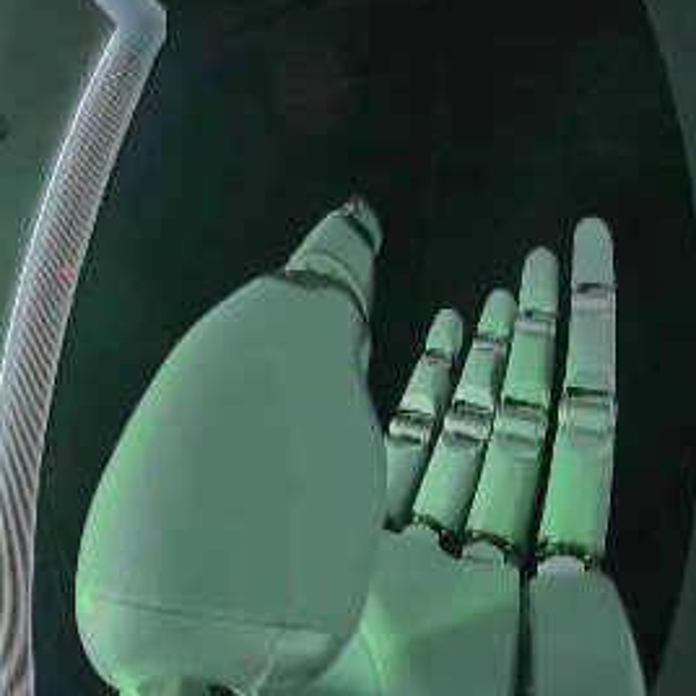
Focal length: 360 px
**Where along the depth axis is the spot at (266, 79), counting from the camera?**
The spot at (266, 79) sits about 91.1 centimeters away.

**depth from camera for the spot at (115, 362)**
It's 85.9 centimeters away.

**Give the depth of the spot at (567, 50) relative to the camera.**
58.9 centimeters.

